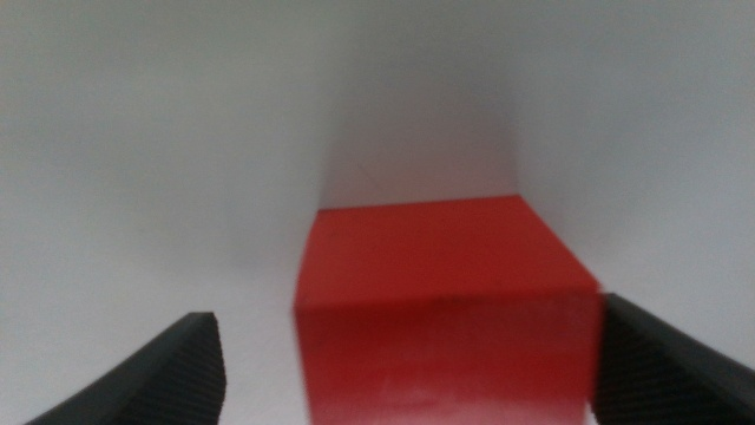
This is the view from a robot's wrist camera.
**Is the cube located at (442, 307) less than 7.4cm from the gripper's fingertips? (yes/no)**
yes

